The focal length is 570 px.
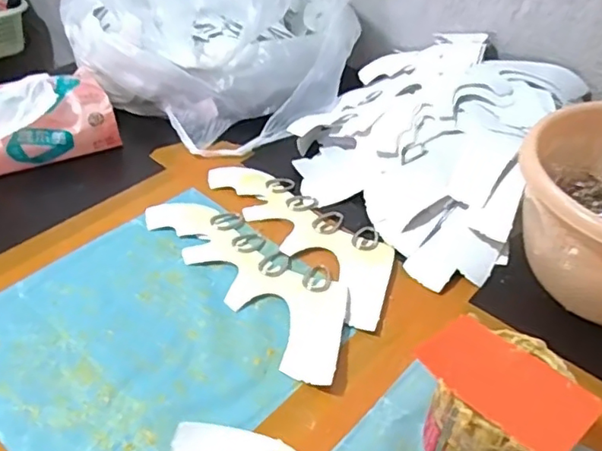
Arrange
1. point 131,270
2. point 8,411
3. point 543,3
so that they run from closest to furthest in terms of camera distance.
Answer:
point 8,411 → point 131,270 → point 543,3

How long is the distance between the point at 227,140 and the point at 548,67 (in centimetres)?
30.9

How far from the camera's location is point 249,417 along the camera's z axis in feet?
1.151

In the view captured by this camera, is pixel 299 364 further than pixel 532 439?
Yes

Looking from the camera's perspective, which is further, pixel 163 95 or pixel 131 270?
pixel 163 95

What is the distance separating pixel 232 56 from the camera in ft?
1.874

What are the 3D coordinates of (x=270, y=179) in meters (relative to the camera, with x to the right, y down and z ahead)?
(-0.028, -0.042, 0.533)

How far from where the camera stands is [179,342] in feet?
1.296

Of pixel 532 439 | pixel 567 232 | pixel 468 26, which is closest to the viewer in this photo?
pixel 532 439

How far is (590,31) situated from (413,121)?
7.02 inches

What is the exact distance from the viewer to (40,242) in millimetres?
465

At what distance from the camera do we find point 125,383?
0.365 meters

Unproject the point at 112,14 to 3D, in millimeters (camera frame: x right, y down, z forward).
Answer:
(-191, -213, 578)

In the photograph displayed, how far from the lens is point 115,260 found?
453mm

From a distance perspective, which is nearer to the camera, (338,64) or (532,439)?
(532,439)

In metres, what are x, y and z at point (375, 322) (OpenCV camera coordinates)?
(0.052, 0.069, 0.408)

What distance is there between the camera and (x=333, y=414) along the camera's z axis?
0.357 meters

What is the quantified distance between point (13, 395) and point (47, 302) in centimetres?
8.1

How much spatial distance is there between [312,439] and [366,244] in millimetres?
180

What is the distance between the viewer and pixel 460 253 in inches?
17.90

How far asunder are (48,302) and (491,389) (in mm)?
311

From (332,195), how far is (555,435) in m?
0.288

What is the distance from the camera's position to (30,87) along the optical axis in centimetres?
52.1
